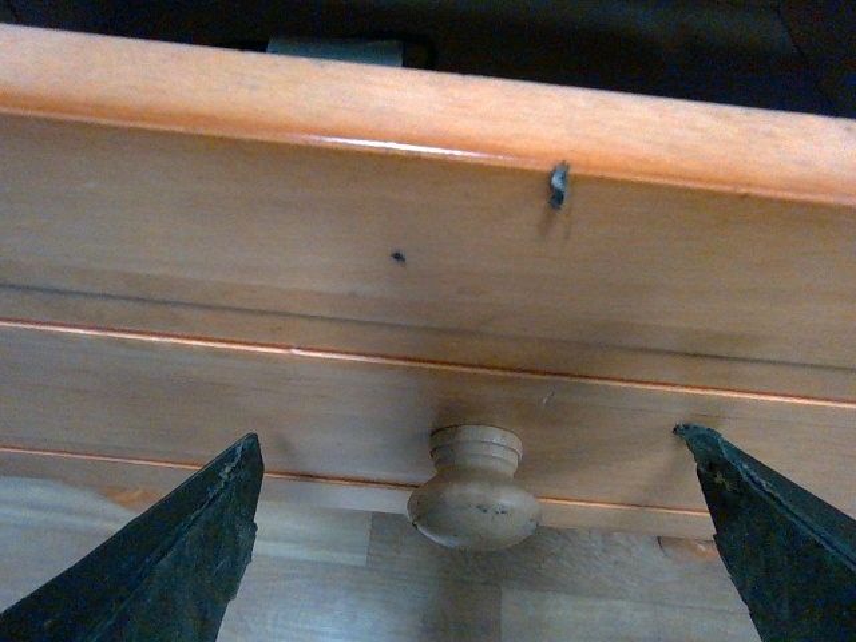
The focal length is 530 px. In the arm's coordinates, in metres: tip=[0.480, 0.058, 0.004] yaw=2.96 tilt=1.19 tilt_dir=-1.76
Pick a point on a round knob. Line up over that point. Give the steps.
Round knob: pixel (476, 490)
Spot straight below the gripper: (470, 447)
Gap right in the image ≈ 0.000 m
Gap up in the image ≈ -0.010 m
Image right, in the arm's axes = (cos(yaw), sin(yaw)) = (cos(2.96), sin(2.96)) = (-0.984, 0.181)
Image up, in the arm's axes = (-sin(yaw), cos(yaw)) = (-0.181, -0.984)
Move = gap right × image right + gap up × image up = 0.000 × (-0.984, 0.181) + (-0.010) × (-0.181, -0.984) = (0.002, 0.010) m
Goal = tip + move = (0.480, 0.058) + (0.002, 0.010) = (0.482, 0.068) m
Distance to move = √(0.002² + 0.010²) = 0.010 m
Lined up to begin with (within 0.02 m)? 0.010 < 0.02, so yes
